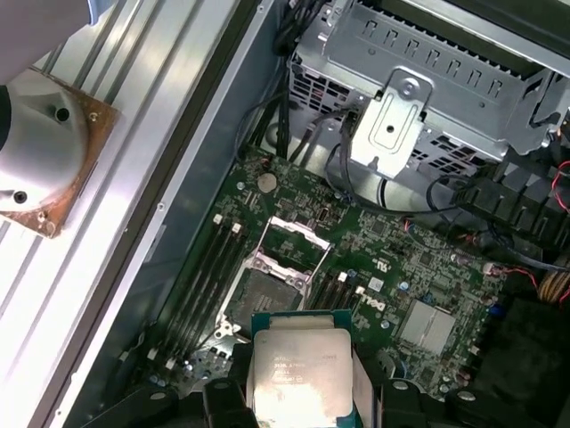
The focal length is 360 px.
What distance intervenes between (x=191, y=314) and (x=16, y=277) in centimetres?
20.5

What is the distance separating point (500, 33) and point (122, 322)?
0.334 m

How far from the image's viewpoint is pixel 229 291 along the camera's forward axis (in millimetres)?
359

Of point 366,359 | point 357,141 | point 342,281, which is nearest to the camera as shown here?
point 366,359

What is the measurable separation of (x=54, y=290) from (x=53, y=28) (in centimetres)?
27.1

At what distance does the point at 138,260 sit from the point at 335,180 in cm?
22.6

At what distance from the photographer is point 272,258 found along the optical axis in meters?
0.363

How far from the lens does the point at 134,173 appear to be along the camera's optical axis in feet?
1.279

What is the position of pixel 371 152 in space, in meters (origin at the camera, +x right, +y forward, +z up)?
(0.071, 0.285, 0.053)

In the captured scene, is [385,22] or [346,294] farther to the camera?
[346,294]

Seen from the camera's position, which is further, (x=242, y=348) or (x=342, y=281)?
(x=342, y=281)

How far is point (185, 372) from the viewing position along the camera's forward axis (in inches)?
14.01

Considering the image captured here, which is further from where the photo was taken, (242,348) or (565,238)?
(565,238)

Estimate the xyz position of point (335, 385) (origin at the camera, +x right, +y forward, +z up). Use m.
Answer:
(0.022, 0.151, -0.072)

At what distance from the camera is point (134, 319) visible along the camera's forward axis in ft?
1.005

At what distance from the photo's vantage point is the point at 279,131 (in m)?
0.377

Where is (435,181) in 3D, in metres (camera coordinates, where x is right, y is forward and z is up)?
(0.153, 0.353, 0.036)

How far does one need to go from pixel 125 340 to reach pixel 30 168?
18.1 cm

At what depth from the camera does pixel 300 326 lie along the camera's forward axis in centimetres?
15.8

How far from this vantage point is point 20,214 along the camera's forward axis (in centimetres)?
37.7

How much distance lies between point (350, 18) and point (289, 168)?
5.76 inches

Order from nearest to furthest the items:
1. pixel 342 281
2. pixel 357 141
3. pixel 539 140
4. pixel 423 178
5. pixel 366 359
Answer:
pixel 366 359, pixel 539 140, pixel 357 141, pixel 342 281, pixel 423 178

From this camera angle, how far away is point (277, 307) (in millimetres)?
358
